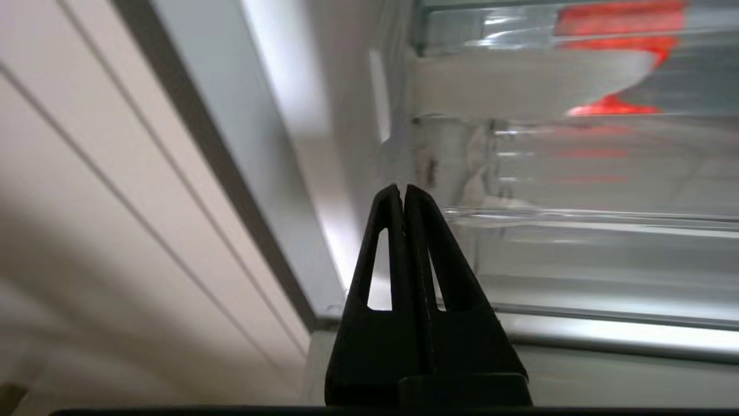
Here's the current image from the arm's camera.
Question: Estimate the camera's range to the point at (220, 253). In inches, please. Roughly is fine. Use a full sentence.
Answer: By my estimate, the point at (220, 253) is 11 in from the camera.

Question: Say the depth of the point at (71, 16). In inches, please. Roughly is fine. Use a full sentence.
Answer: The z-distance from the camera to the point at (71, 16) is 6 in.

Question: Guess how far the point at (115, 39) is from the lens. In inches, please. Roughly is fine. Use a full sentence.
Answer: From the viewpoint of this photo, the point at (115, 39) is 6 in away.

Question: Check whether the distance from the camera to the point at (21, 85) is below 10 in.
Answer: Yes.

